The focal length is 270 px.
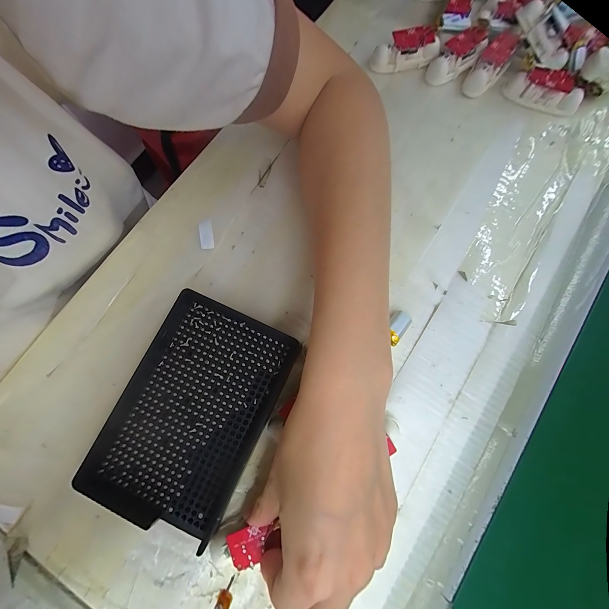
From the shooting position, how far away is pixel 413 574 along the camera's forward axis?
0.178 meters

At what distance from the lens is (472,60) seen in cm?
22.8

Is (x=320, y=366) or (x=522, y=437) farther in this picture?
(x=522, y=437)

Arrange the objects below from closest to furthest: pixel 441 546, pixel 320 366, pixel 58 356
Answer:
pixel 320 366, pixel 441 546, pixel 58 356

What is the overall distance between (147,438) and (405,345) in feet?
0.626

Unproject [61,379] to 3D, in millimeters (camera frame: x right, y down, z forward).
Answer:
(-179, 55, 202)

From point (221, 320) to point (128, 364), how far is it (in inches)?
3.15

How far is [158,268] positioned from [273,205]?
106 mm

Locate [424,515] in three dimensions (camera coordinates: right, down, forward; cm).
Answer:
(8.1, 14.1, 18.4)

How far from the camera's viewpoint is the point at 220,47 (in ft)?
0.433

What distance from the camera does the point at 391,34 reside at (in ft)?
0.801

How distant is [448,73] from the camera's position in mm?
240

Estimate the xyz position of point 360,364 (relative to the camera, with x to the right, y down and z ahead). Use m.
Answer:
(0.027, 0.029, 0.133)

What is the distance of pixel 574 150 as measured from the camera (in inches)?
9.08

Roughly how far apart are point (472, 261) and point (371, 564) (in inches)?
8.03

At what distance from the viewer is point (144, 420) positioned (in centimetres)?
18.4

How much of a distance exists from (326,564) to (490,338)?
0.597 ft

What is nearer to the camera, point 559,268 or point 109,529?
point 109,529

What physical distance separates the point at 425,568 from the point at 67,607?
229 millimetres

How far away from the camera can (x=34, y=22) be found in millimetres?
109

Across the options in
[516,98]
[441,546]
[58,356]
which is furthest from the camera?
[516,98]

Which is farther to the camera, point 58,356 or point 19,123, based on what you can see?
point 58,356

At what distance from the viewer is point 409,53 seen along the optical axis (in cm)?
23.6
